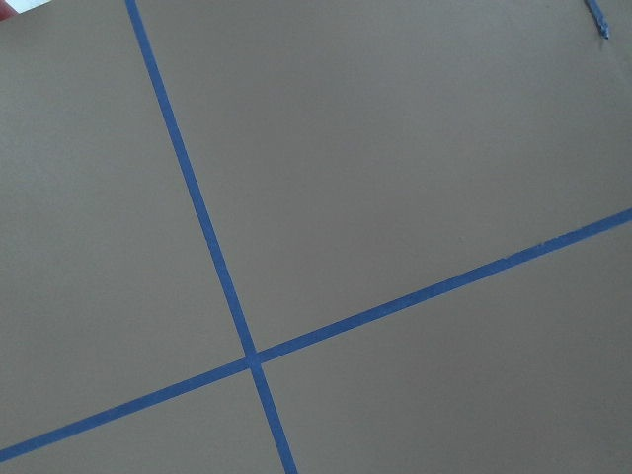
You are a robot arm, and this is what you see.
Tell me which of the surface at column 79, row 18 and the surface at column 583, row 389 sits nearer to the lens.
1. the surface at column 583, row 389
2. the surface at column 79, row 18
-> 1
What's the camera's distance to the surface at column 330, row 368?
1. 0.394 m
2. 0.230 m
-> 1
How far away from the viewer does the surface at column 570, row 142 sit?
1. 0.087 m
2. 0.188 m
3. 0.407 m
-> 3
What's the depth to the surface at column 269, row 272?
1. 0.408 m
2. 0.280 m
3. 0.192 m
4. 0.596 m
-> 1
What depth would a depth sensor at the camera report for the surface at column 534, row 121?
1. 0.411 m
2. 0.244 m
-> 1
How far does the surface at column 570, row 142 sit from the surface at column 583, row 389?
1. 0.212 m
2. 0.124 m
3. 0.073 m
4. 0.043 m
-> 1
